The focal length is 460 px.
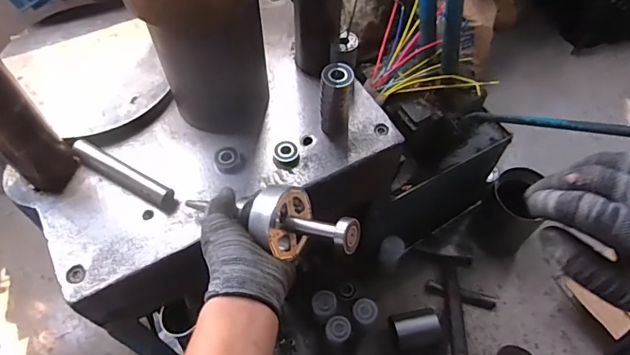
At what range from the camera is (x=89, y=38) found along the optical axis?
27.51 inches

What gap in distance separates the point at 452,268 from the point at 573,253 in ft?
2.156

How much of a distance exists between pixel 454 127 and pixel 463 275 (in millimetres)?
388

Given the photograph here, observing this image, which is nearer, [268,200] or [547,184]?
[547,184]

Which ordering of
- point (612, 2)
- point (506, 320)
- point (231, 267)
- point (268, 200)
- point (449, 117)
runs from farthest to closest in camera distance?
point (612, 2) → point (506, 320) → point (449, 117) → point (268, 200) → point (231, 267)

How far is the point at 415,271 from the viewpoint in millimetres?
980

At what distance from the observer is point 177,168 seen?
60.5cm

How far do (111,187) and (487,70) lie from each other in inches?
39.42

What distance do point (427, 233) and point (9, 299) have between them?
2.922ft

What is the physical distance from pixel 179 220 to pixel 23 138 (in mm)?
193

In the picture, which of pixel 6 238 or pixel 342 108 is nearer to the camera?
pixel 342 108

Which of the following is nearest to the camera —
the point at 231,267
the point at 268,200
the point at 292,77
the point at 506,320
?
the point at 231,267

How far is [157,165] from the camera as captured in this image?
60.6 centimetres

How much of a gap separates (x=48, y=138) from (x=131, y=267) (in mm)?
181

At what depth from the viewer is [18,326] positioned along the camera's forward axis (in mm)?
922

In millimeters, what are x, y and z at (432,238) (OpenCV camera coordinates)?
(261, 136, 1025)

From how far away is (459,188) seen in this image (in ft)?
3.311

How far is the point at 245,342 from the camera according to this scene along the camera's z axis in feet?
1.289

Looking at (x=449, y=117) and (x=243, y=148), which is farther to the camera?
(x=449, y=117)

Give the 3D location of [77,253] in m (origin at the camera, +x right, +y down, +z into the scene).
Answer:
(-0.277, 0.088, 0.538)

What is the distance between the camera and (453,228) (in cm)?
102.5

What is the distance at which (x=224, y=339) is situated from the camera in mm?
387

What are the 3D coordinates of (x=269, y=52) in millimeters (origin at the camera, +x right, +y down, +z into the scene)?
(-69, -190, 705)
